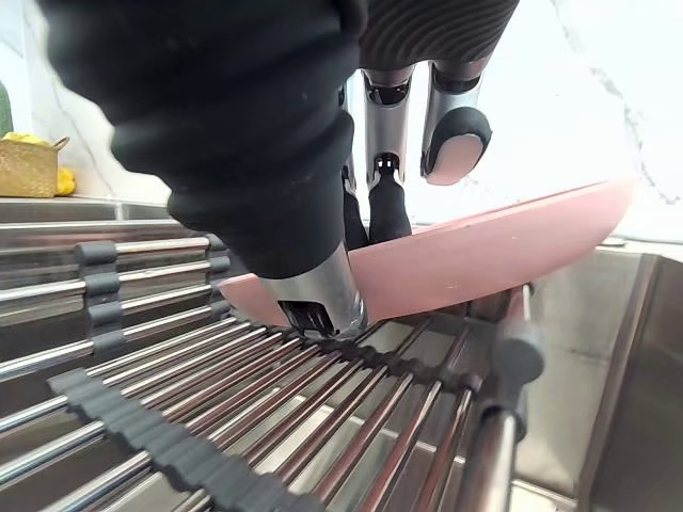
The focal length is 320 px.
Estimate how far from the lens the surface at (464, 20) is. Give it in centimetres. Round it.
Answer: 6 centimetres.
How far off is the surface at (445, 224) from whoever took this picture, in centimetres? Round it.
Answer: 10 centimetres.
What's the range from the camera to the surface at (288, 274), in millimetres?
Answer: 74 millimetres.
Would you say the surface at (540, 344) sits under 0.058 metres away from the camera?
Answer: No.
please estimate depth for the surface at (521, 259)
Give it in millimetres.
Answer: 103 millimetres.
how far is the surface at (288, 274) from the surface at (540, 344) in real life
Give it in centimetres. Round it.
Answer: 6 centimetres.
